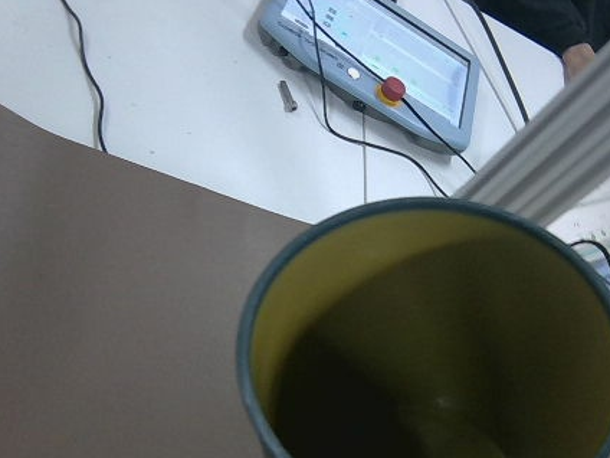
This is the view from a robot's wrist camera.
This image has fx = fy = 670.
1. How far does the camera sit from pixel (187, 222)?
49.5cm
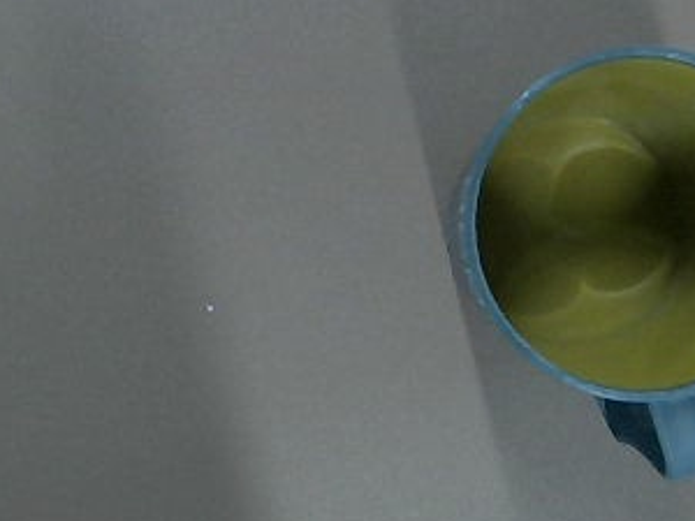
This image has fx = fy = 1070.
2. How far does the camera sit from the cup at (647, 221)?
35.0cm
